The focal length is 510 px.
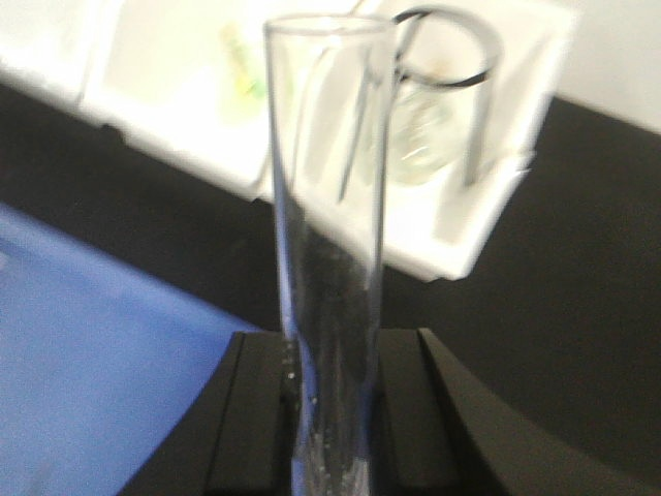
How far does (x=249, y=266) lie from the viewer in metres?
0.39

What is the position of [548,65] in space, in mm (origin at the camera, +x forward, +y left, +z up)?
(388, -166, 127)

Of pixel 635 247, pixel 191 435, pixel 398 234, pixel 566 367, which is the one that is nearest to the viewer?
pixel 191 435

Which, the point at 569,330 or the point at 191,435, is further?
the point at 569,330

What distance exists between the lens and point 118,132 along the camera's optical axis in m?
0.44

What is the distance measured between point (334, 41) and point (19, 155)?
16.44 inches

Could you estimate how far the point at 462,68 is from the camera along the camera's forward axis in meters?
0.43

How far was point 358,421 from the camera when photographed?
0.313 ft

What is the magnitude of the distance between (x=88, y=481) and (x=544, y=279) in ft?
1.14

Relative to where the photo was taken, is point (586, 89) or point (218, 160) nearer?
point (218, 160)

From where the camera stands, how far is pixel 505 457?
65mm

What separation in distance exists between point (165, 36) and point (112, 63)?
0.06m

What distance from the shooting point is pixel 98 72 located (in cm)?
39.2

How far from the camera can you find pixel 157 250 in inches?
15.22

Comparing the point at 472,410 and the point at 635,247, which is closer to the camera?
the point at 472,410

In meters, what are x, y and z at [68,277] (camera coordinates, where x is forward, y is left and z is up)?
(0.341, 0.172, -0.029)

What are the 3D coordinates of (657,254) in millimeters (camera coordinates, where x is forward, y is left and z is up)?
(435, -278, -18)

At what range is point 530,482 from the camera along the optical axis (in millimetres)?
60

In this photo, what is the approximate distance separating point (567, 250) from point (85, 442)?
0.38 metres

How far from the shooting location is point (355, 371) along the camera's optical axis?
0.311 ft

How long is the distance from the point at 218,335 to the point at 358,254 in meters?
0.25

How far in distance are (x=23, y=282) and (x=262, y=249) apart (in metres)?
0.17

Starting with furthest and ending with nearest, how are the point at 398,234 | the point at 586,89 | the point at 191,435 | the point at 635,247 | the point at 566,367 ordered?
the point at 586,89, the point at 635,247, the point at 566,367, the point at 398,234, the point at 191,435
